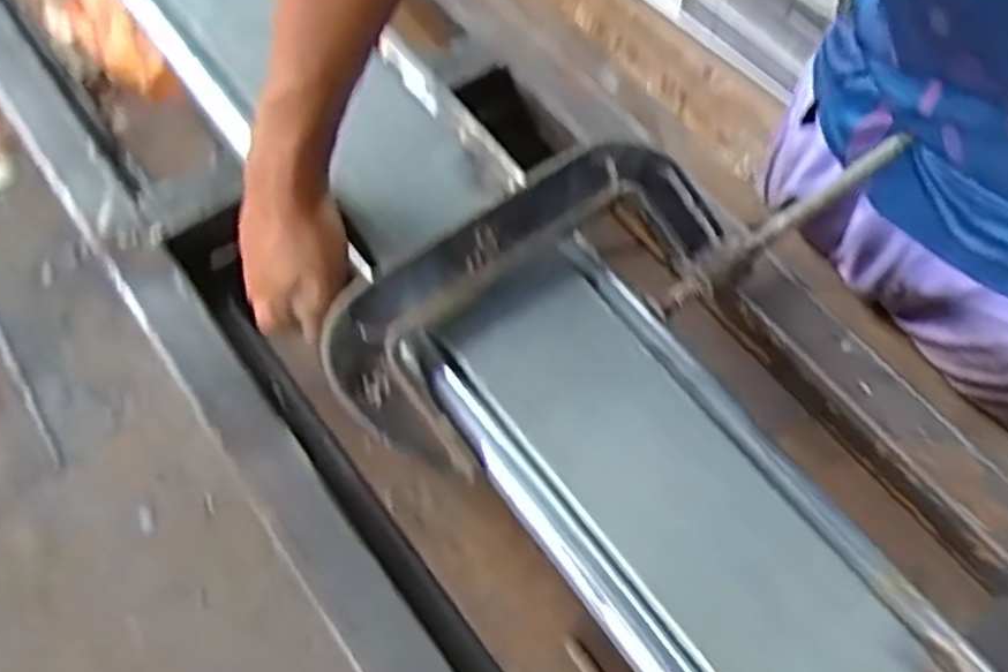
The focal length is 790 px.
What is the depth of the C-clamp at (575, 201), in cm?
46.6
